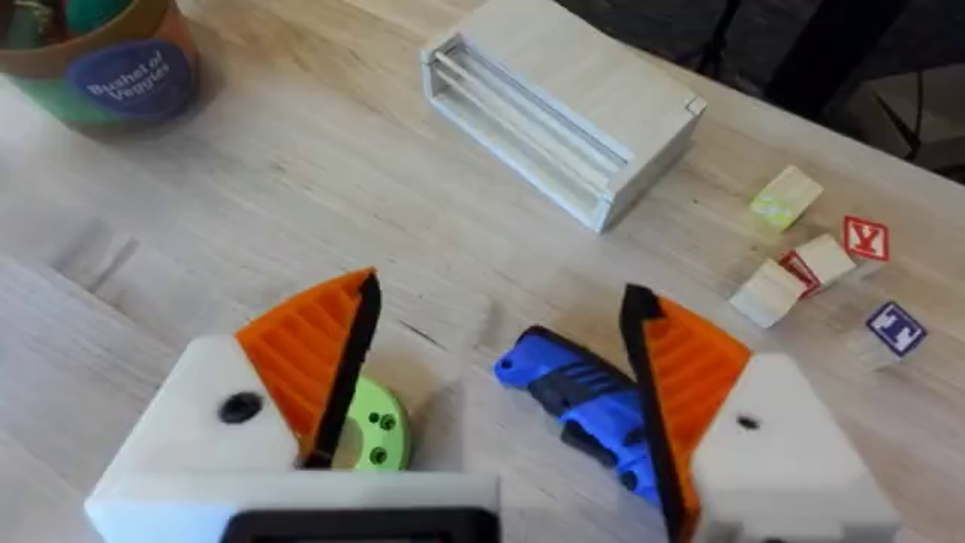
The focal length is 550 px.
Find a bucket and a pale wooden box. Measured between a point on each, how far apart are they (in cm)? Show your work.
Bucket: at (112, 80), depth ≈ 37.9 cm
Pale wooden box: at (561, 98), depth ≈ 39.1 cm
Offset in the image plane ≈ 31.1 cm
Depth offset = 39.1 − 37.9 = 1.2 cm
Total distance = √(offset in the image plane² + depth offset²) = √(31.1² + 1.2²) = 31.1 cm
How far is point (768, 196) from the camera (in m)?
0.396
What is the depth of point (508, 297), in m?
0.381
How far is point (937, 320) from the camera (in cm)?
37.9
